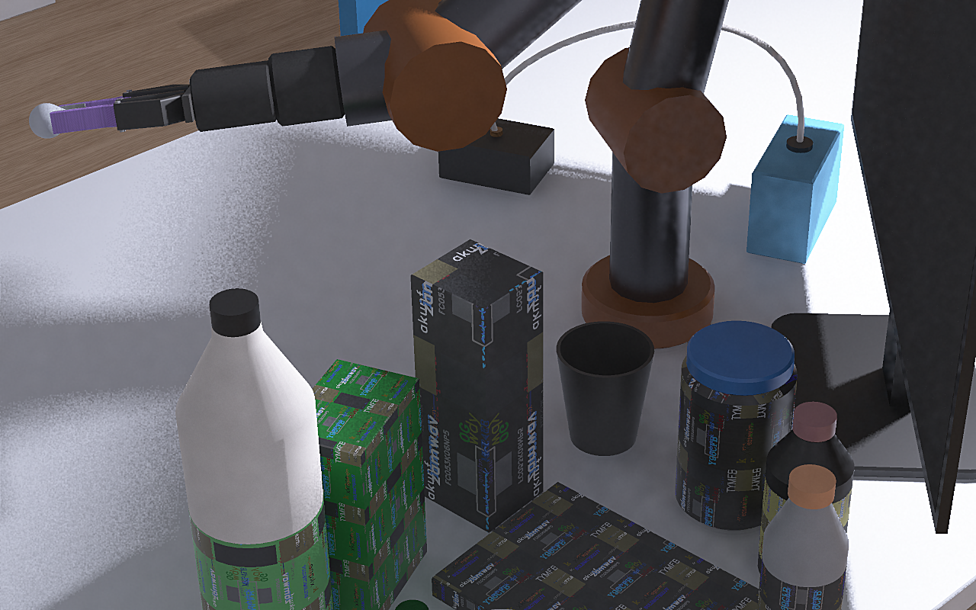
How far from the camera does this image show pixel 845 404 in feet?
4.998

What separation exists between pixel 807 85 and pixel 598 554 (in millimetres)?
832

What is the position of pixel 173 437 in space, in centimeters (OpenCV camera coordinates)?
(-25.9, 10.9, 151.8)

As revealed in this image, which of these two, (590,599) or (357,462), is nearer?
(357,462)

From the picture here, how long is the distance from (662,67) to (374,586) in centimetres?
48.7

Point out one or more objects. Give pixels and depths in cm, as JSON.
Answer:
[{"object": "cup", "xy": [604, 398], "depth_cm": 144.5}]

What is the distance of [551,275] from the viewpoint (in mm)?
1713

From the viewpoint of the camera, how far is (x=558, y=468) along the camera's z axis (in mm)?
1475

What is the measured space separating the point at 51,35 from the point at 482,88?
98.28 inches

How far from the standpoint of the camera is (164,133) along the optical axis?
3327 millimetres

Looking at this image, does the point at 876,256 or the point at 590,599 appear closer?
the point at 590,599

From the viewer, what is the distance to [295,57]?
1382 mm

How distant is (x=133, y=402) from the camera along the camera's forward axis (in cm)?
155.8

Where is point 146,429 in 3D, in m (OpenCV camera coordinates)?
(-0.283, 0.103, 1.527)

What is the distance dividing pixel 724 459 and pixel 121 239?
2.283 ft

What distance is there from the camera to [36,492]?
146.1 cm

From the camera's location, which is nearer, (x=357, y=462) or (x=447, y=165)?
(x=357, y=462)

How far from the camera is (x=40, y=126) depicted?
4.532 feet
